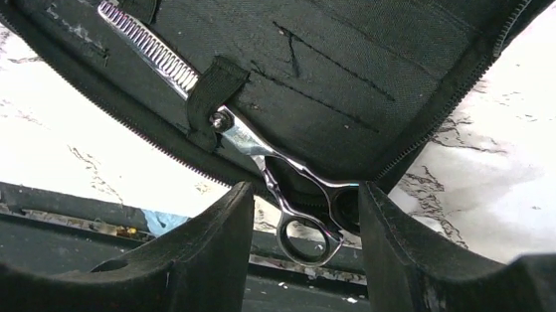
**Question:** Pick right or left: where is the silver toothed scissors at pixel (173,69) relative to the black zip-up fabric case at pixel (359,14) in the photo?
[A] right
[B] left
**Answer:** [B] left

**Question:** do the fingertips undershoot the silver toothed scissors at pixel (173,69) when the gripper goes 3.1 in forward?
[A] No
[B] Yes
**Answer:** [A] No

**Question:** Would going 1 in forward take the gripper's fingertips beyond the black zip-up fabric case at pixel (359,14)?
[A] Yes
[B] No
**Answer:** [B] No

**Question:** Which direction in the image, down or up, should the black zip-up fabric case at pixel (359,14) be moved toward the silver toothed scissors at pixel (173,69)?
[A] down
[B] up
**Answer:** [A] down

